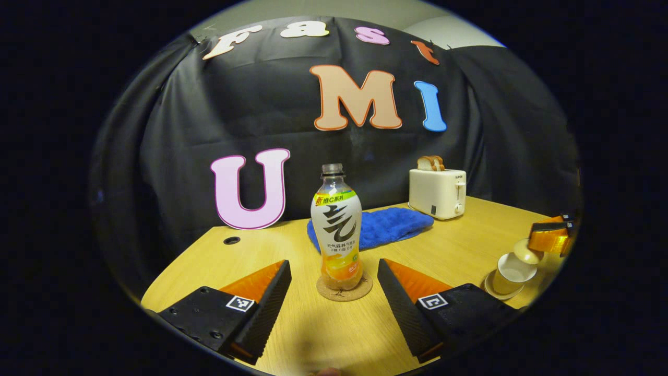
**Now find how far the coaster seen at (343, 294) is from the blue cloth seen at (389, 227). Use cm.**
24.1

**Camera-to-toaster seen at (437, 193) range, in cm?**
42.6

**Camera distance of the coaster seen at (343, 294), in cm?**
20.6

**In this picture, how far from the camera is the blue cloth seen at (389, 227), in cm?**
39.8

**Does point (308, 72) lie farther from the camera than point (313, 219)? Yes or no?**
yes

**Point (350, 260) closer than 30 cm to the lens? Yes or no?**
yes

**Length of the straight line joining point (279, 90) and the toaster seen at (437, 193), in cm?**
63.1

